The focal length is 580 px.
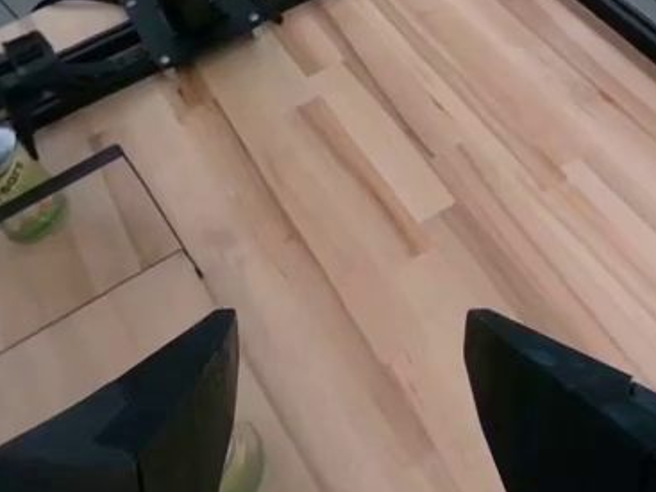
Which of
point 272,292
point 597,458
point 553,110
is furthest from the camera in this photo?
point 553,110

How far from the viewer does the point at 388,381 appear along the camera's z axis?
0.456 m

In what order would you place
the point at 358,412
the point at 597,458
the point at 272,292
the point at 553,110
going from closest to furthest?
the point at 597,458 → the point at 358,412 → the point at 272,292 → the point at 553,110

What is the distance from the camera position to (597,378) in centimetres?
7.6

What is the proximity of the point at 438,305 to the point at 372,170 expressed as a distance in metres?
0.145

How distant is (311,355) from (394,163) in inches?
7.82

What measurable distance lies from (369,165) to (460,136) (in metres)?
0.092

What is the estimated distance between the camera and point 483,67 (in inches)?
23.41

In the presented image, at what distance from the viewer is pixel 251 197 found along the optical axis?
54.6 cm

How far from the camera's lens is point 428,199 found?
1.735ft

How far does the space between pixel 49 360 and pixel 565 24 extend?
0.593m

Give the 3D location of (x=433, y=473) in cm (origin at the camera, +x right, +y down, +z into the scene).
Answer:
(7.6, 16.4, 42.4)

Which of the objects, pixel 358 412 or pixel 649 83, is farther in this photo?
pixel 649 83

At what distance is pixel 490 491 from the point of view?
1.366ft

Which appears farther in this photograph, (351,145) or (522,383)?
(351,145)

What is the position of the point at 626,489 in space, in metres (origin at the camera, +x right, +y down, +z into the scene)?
(0.032, 0.026, 0.064)

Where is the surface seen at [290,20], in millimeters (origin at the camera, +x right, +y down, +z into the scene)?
(-43, -258, 652)

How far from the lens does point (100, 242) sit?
0.536 metres

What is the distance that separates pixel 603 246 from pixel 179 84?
0.449 m

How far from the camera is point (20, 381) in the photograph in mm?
434

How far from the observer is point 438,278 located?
0.493 meters

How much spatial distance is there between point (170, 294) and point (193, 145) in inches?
7.38
